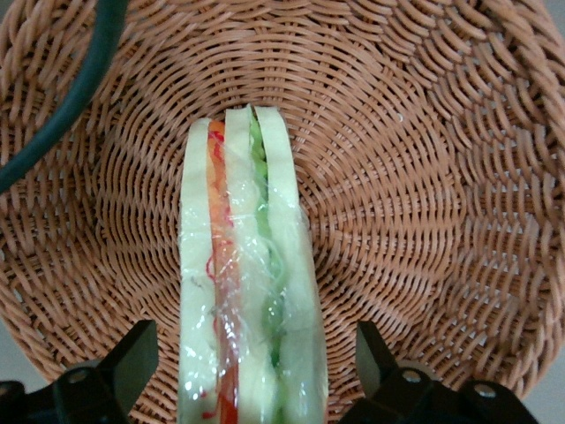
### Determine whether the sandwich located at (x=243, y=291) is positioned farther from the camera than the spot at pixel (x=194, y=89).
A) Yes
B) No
B) No

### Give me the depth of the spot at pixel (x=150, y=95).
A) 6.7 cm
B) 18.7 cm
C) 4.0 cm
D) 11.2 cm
B) 18.7 cm

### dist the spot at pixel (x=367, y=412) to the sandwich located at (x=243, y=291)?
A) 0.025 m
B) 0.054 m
B) 0.054 m

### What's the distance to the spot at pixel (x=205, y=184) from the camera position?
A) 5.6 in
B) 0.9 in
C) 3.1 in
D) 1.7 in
A) 5.6 in

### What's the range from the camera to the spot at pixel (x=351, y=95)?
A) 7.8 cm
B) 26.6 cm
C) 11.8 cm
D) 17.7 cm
D) 17.7 cm

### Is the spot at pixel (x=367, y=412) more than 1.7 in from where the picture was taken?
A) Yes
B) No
A) Yes

